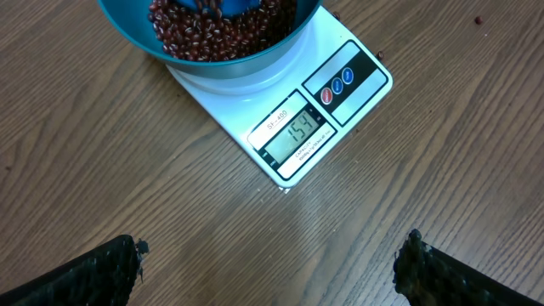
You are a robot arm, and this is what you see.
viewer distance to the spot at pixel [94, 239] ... 25.6 cm
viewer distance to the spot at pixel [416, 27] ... 29.0 cm
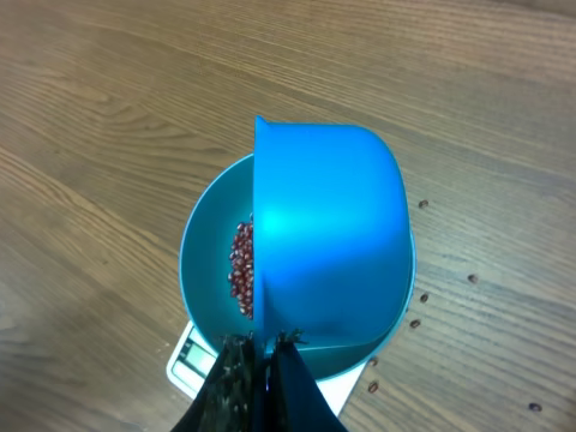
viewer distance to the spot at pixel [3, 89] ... 51.9 cm
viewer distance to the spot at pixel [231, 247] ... 33.3 cm
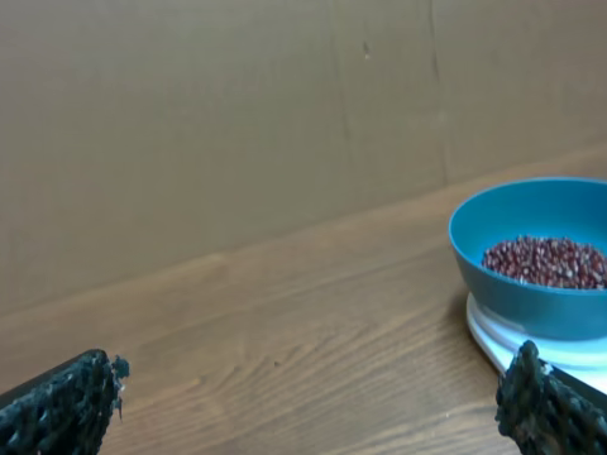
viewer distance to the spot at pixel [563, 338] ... 28.9 cm
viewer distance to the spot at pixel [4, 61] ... 48.5 cm
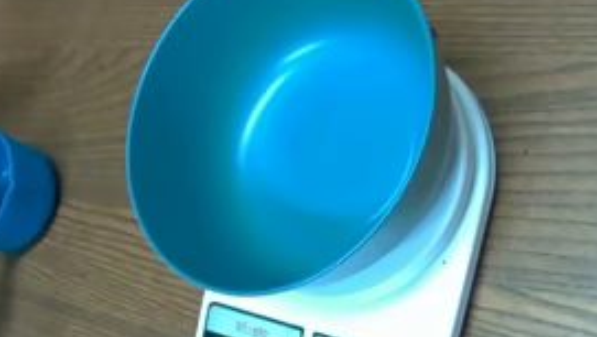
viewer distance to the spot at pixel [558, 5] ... 37.4 cm
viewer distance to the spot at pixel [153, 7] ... 54.8 cm
